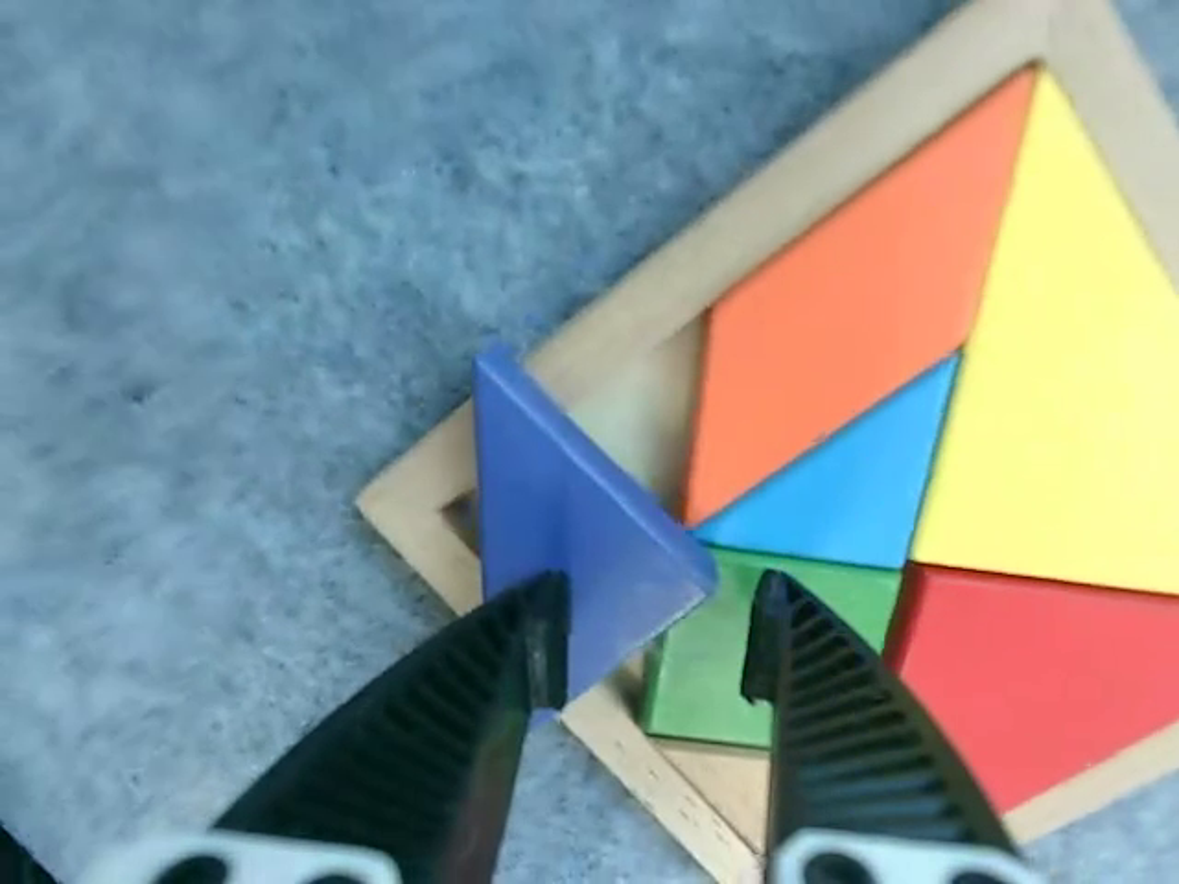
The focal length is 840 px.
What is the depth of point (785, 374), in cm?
12.6
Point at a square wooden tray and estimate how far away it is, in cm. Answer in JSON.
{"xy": [619, 363], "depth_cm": 12.7}
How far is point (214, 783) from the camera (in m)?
0.161
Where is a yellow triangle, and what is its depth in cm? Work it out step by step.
Position in the image: (1054, 483)
Endpoints: (1044, 575), (1097, 155)
Span in the image = sqrt((1097 - 1044)**2 + (575 - 155)**2) = 423 px
Real span ~ 6.7 cm
Depth = focal length * real span / span in the image = 840 * 6.7 / 423 = 13.3 cm
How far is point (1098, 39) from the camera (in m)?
0.111
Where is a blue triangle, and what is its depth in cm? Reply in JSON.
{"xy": [844, 505], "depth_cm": 13.4}
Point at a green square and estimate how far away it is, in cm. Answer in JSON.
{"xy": [693, 700], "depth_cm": 14.9}
